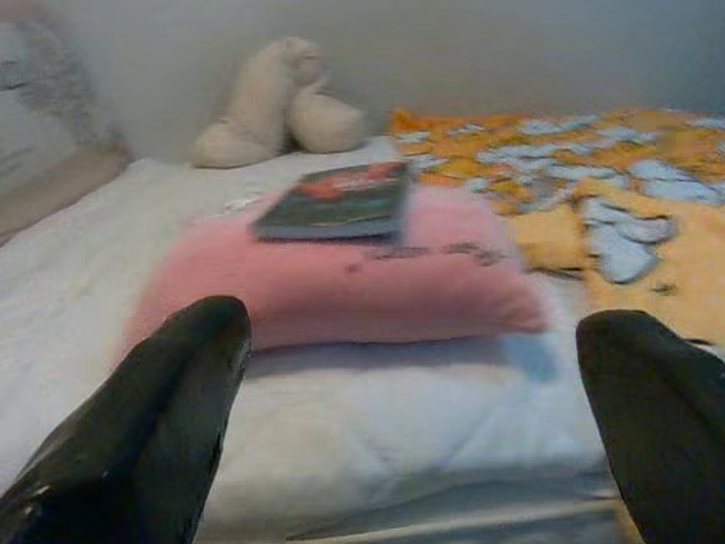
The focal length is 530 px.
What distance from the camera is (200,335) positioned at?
0.272 ft

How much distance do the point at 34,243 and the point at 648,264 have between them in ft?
3.344

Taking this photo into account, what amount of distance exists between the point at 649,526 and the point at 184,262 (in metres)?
0.494

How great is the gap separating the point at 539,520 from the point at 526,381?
0.120 metres

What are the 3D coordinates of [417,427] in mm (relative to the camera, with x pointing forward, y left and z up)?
(455, -48, -137)

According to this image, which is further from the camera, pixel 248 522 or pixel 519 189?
pixel 519 189

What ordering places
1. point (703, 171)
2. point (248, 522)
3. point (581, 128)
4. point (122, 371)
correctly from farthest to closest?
point (581, 128) → point (703, 171) → point (248, 522) → point (122, 371)

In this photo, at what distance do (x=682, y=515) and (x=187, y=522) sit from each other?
0.225 feet

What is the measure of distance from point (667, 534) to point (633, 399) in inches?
0.75

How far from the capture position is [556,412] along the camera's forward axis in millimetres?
464

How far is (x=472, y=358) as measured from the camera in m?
0.505

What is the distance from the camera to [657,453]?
75 mm

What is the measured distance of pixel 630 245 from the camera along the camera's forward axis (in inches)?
23.40

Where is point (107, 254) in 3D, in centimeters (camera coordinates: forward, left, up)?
(88.0, 42.9, 2.8)

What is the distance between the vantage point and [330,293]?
46.6 centimetres

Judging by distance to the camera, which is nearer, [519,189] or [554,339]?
[554,339]

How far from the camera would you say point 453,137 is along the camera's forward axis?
1.401 m

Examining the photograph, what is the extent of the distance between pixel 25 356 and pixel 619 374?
659 mm

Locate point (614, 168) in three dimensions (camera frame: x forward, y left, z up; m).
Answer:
(0.973, -0.473, 0.194)

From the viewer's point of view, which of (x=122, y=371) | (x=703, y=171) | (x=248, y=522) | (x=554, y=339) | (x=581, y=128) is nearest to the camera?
(x=122, y=371)

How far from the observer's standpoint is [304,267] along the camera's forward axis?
47.9cm

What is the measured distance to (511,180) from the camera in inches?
38.20

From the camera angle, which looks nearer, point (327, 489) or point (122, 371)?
point (122, 371)
